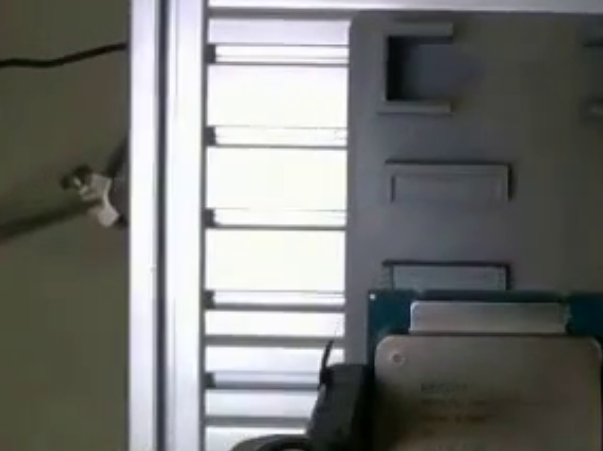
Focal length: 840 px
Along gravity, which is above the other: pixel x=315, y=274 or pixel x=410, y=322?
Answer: Pixel x=410, y=322
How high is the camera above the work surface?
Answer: 15.8 inches
